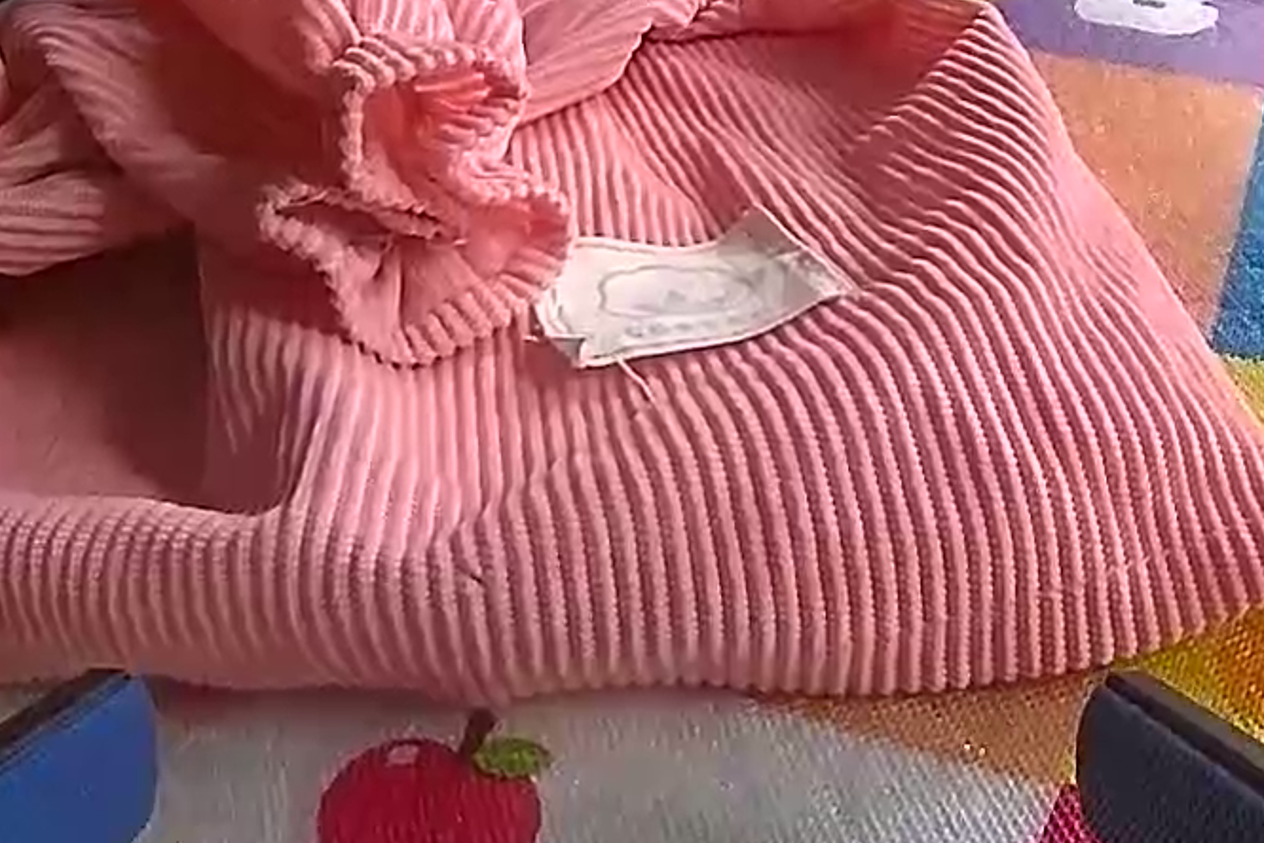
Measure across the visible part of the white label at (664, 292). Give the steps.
Physical size ≈ 5.1 cm
Edge pixels: (535, 312), (834, 266)
Size in the image = √((834 − 535)² + (312 − 266)²) = 303 px
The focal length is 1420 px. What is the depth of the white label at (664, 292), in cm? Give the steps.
Distance = focal length × physical size / size in the image = 1420 × 5.1 / 303 = 23.9 cm
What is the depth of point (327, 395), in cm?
20.5
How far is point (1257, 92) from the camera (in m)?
0.303
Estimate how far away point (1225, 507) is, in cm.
18.7
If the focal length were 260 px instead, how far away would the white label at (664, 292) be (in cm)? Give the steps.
Distance = focal length × physical size / size in the image = 260 × 5.1 / 303 = 4.4 cm
